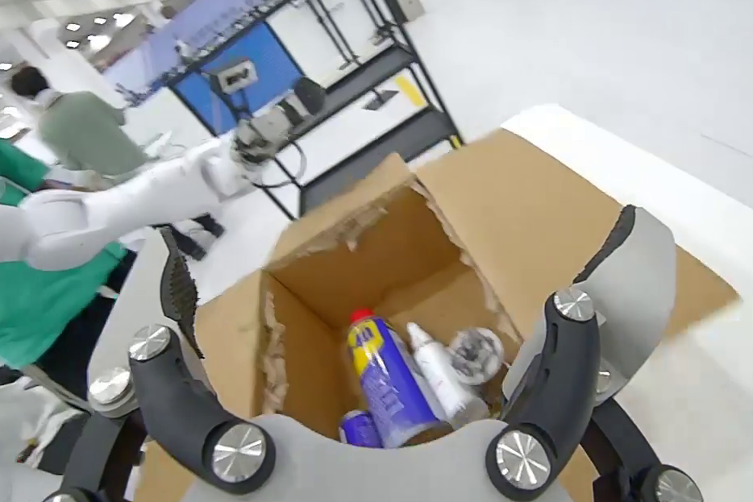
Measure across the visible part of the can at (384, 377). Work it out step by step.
Real size ≈ 6.0 cm
Opposite edges: (361, 388), (415, 364)
Size in pixels = √((415 − 361)² + (388 − 364)²) = 59 px
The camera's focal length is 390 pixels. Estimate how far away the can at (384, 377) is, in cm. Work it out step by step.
Distance = focal length × real size ÷ size in pixels = 390 × 6.0 ÷ 59 = 39.7 cm
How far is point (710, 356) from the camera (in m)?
0.317
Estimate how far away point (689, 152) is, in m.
1.247
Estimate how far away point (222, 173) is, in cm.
61.3
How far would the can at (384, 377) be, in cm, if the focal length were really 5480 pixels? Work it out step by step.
Distance = focal length × real size ÷ size in pixels = 5480 × 6.0 ÷ 59 = 557.3 cm
